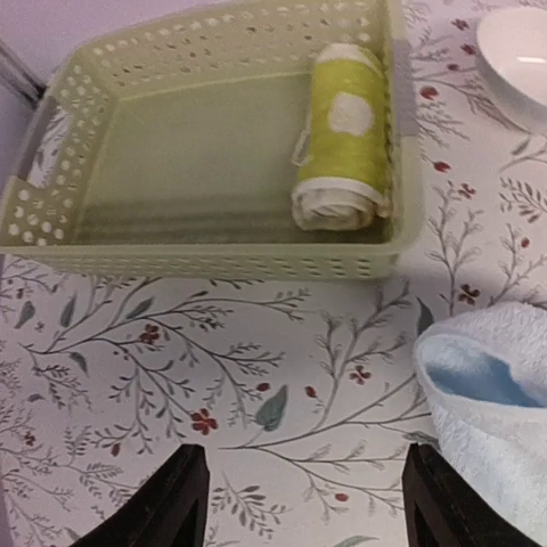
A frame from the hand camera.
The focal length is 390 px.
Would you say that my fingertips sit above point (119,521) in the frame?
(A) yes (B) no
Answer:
(A)
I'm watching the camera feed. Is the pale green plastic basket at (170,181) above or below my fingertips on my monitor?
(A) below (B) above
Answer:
(B)
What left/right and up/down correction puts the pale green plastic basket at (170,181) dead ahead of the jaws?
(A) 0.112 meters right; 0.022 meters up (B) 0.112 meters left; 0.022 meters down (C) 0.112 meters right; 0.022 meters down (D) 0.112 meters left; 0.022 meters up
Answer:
(D)
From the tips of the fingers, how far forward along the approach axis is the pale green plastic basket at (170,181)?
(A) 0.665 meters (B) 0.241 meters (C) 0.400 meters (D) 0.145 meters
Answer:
(B)
